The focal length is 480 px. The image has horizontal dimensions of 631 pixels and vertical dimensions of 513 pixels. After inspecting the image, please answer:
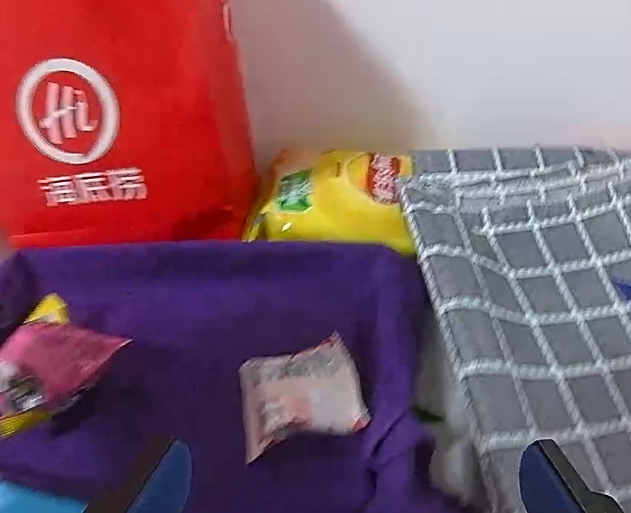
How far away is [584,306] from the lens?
297 millimetres

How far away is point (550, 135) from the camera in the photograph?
43.5 centimetres

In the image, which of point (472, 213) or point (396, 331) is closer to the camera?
point (396, 331)

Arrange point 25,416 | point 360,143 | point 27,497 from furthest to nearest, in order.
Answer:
1. point 360,143
2. point 25,416
3. point 27,497

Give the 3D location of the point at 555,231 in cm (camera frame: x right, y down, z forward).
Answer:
(18.7, -2.4, 34.0)

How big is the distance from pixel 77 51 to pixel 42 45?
0.03m

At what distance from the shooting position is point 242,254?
353mm

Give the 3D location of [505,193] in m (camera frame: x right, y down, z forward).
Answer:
(0.149, -0.053, 0.354)

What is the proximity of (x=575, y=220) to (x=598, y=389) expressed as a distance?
149 mm

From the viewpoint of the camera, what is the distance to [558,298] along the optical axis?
30.3 cm

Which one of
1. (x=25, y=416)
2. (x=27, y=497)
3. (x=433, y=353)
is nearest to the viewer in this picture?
(x=27, y=497)

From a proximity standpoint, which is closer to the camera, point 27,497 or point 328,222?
point 27,497

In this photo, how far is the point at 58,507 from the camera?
0.18 meters

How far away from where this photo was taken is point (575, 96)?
1.326ft

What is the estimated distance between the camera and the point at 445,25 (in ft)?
1.22

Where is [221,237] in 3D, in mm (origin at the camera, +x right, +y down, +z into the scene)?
(-74, -15, 366)

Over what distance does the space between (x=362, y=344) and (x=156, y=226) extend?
0.18 m

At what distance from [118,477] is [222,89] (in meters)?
0.26

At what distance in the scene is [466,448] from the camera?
0.814ft

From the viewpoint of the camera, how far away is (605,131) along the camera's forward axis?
0.42 metres

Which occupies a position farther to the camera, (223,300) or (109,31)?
(223,300)

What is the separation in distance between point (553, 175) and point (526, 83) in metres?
0.11

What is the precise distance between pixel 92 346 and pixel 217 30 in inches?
8.71
